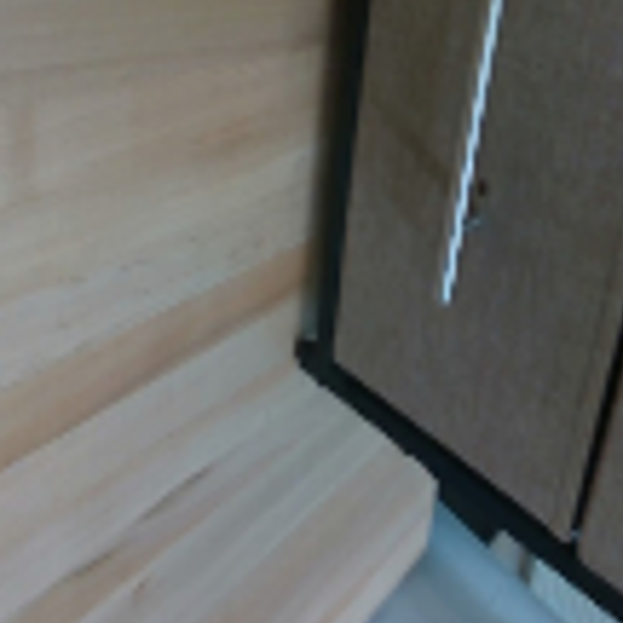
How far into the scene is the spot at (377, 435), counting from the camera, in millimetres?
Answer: 742
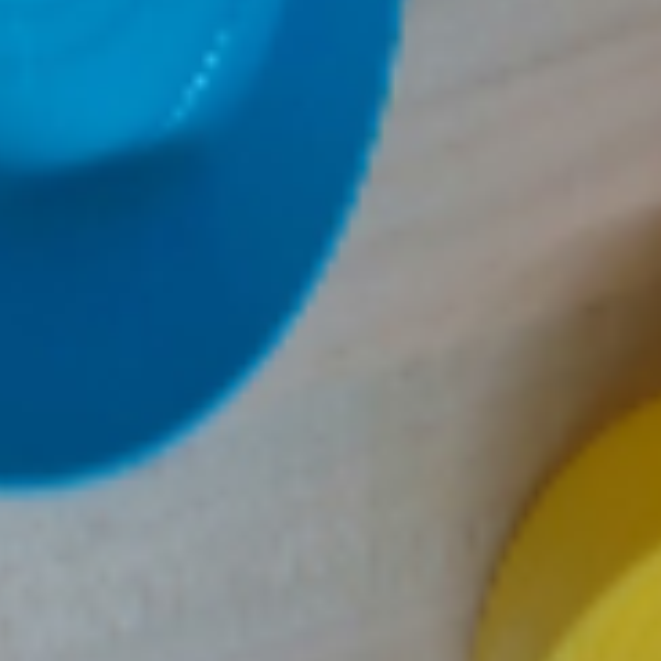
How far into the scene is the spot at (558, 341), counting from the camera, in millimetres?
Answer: 267
